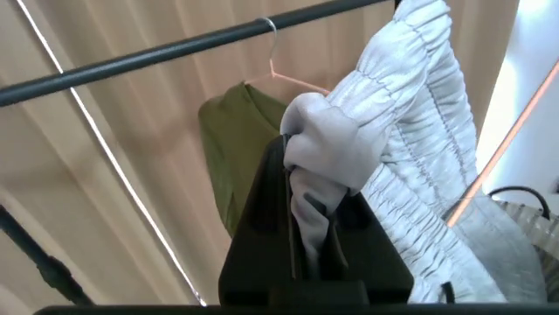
1. The point at (95, 112) is how far from the camera, in inches?
21.7
2. Let me check the distance from the point at (334, 76) to the point at (155, 299). I need it in inches.
33.4
3. Ranking the point at (334, 76) and the point at (478, 98) by distance from the camera, which comes out farther?
point at (478, 98)
